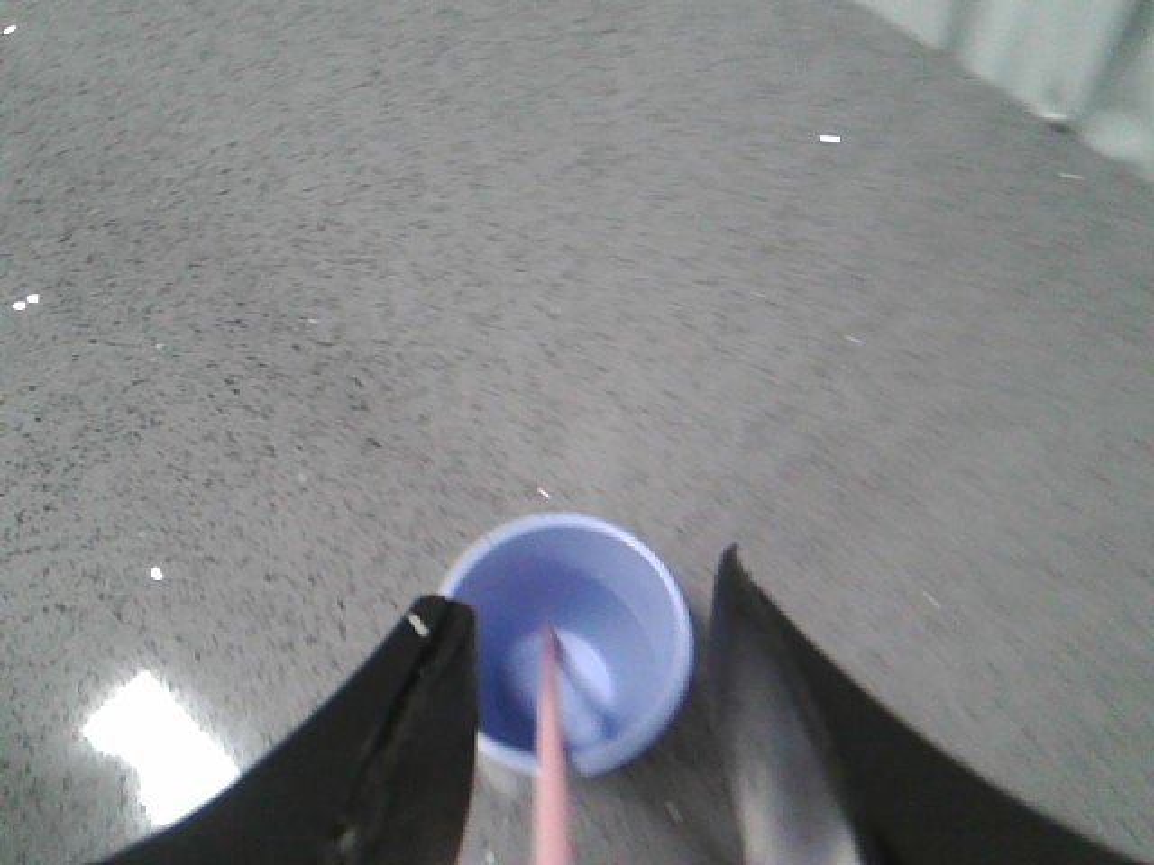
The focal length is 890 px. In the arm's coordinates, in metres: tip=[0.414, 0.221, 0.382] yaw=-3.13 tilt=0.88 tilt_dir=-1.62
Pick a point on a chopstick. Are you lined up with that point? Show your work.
Chopstick: pixel (550, 739)
Where the gripper would land if it went straight down: (568, 772)
Offset right in the image ≈ -0.004 m
Offset up in the image ≈ 0.011 m
Image right, in the arm's axes = (cos(yaw), sin(yaw)) = (cos(-3.13), sin(-3.13)) = (-1.000, -0.012)
Image up, in the arm's axes = (-sin(yaw), cos(yaw)) = (0.012, -1.000)
Move = offset right × image right + offset up × image up = -0.004 × (-1.000, -0.012) + 0.011 × (0.012, -1.000) = (0.004, -0.011) m
New position = tip + move = (0.414, 0.221) + (0.004, -0.011) = (0.418, 0.210) m
Length of the move = √(0.004² + (-0.011)²) = 0.012 m
Lined up (within 0.02 m)? 0.012 < 0.02, so yes
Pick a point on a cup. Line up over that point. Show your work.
Cup: pixel (637, 573)
Where the gripper would land if it went straight down: (568, 772)
Offset right in the image ≈ 0.026 m
Offset up in the image ≈ 0.068 m
Image right, in the arm's axes = (cos(yaw), sin(yaw)) = (cos(-3.13), sin(-3.13)) = (-1.000, -0.012)
Image up, in the arm's axes = (-sin(yaw), cos(yaw)) = (0.012, -1.000)
Move = offset right × image right + offset up × image up = 0.026 × (-1.000, -0.012) + 0.068 × (0.012, -1.000) = (-0.025, -0.068) m
New position = tip + move = (0.414, 0.221) + (-0.025, -0.068) = (0.389, 0.153) m
Length of the move = √((-0.025)² + (-0.068)²) = 0.072 m
Lined up before the move (within 0.02 m)? 0.072 ≥ 0.02, so no
